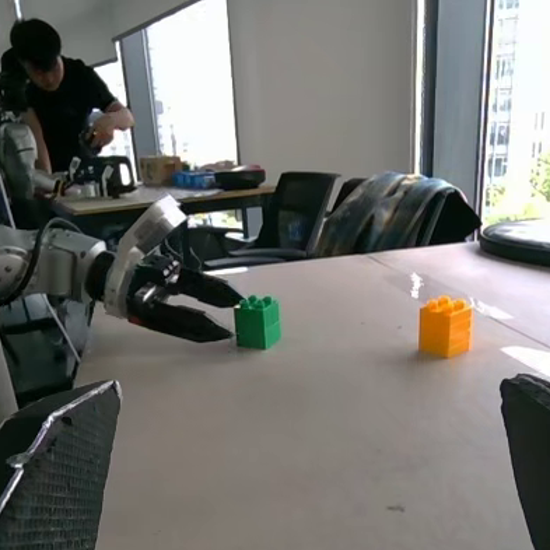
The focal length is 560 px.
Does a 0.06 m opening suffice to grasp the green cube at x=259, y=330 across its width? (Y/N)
Y
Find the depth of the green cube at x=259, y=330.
Approx. 0.478 m
